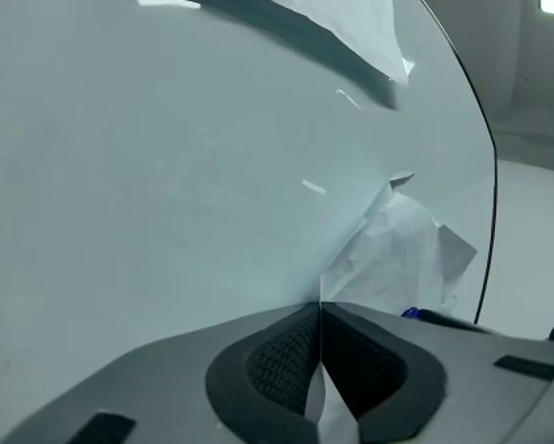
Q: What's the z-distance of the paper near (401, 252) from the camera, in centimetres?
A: approx. 13.1 centimetres
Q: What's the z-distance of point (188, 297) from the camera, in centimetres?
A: approx. 8.1 centimetres
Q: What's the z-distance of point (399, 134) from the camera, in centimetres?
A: approx. 13.3 centimetres
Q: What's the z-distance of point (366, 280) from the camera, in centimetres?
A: approx. 12.4 centimetres
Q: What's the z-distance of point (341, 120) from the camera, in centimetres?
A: approx. 10.9 centimetres
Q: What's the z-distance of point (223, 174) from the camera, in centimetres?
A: approx. 8.5 centimetres
